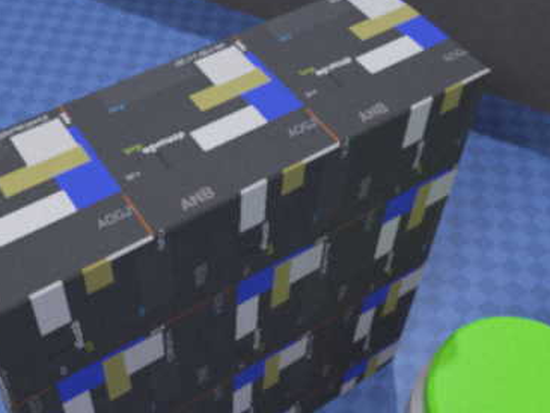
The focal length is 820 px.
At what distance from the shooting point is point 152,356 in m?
0.286

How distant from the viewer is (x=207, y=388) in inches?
13.08

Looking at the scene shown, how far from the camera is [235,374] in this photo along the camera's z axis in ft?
1.116

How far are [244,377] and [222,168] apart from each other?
0.413 ft

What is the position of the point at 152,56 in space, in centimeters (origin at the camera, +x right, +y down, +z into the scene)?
(-9.1, -11.2, 60.2)

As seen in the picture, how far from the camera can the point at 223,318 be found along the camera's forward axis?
0.980 ft

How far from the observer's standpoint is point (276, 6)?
62.1cm

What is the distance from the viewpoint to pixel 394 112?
0.273 m

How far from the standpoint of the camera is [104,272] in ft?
0.766

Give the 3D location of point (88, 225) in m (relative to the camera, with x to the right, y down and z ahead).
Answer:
(-0.054, 0.005, 0.237)

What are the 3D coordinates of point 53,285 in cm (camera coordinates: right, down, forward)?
(-6.1, 2.2, 22.4)

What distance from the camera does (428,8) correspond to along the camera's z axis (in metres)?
0.564

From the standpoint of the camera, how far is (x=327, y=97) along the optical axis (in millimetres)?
276
